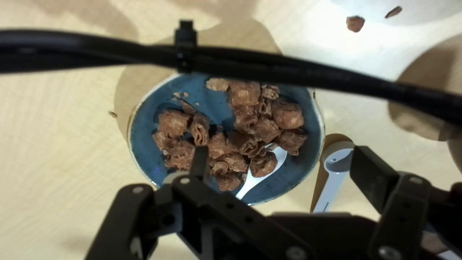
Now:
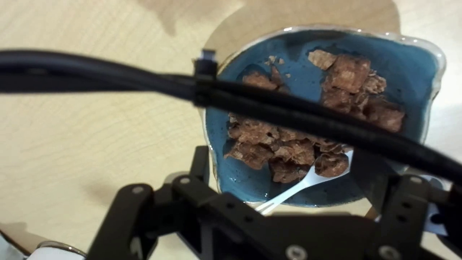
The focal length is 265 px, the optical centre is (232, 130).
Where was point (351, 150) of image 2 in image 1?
[277, 146]
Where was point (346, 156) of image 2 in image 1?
[273, 154]
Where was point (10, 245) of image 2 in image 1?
out of view
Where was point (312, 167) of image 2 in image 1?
[249, 171]
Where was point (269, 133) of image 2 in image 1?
hidden
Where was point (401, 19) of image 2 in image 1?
[272, 33]
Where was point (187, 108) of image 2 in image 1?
[123, 152]
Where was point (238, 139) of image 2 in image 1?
[177, 166]
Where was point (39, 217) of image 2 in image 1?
out of view
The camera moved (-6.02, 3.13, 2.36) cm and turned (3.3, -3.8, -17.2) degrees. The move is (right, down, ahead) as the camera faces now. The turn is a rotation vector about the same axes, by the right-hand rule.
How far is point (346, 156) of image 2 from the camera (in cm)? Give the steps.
In image 1: (273, 154)
Lens distortion: small
With the camera's turn undone = (273, 154) rotated by (-3.3, 3.8, 17.2) degrees = (280, 184)
Shift in x = 280 - 346 = -66 px
Pixels from centre = 280 - 232 = 48 px
Depth = (focal length · move right - pixels from centre · move ahead) / shift = (265 · (-6.02) - 48 · 2.36) / (-66) = (-1595.3 - 113.28) / (-66) = -1708.58 / (-66) = 25.9 cm
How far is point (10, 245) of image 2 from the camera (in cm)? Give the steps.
In image 1: out of view, so can't triangulate
Estimated depth ≈ 57.7 cm
